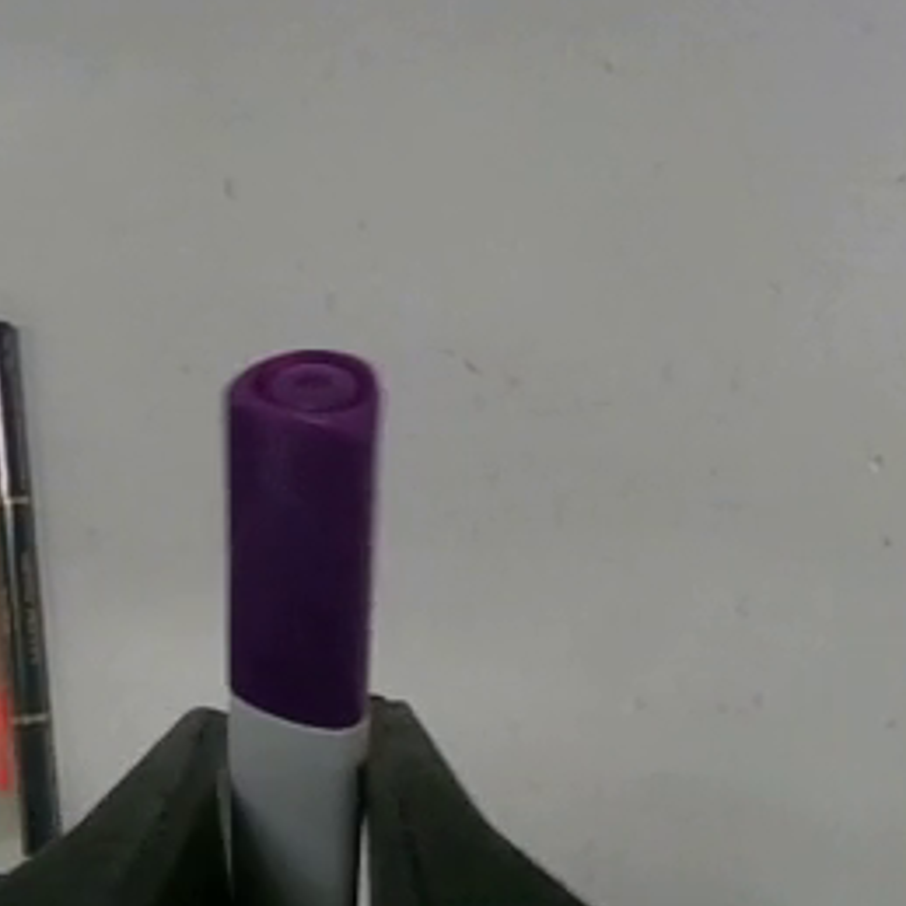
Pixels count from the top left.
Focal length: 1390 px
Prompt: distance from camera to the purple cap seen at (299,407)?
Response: 0.104 metres

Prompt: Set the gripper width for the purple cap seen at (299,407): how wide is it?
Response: 0.011 metres

